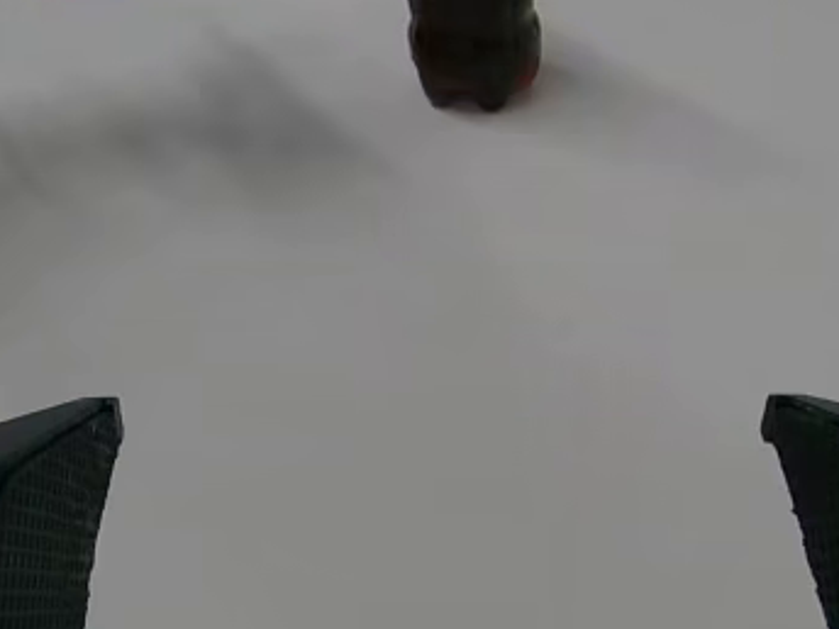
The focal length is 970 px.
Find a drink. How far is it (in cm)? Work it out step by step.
Pixel: (474, 35)
Edges: (412, 22), (536, 19)
Size in the image = √((536 - 412)² + (22 - 19)²) = 124 px
Actual size ≈ 5.3 cm
Distance from the camera = focal length · actual size / size in the image = 970 · 5.3 / 124 = 41.5 cm
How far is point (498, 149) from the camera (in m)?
0.408
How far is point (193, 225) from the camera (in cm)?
39.8
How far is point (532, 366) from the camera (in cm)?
31.8
